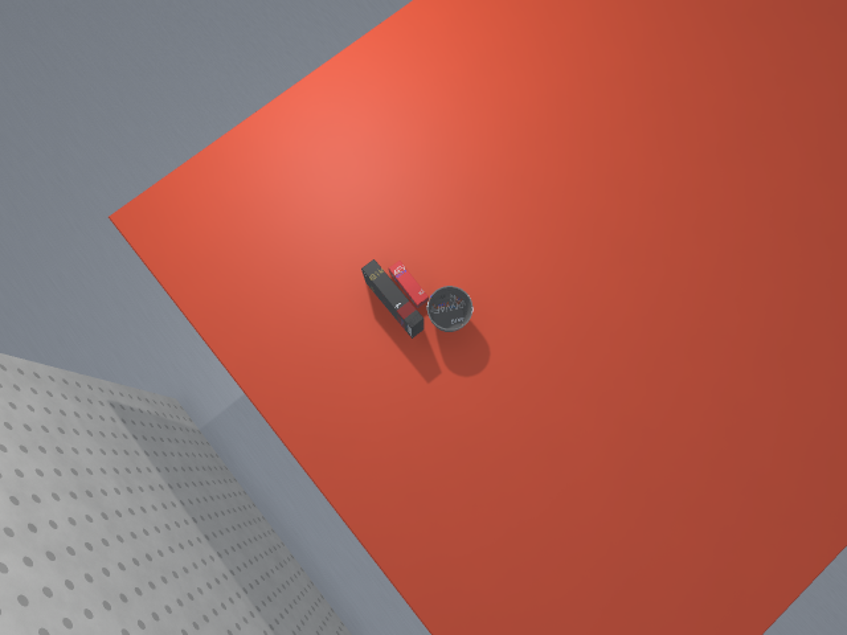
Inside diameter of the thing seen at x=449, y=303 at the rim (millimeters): 51
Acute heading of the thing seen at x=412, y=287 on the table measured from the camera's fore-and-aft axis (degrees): 37
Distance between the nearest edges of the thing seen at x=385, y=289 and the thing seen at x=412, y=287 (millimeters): 10
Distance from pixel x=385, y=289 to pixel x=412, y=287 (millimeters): 53
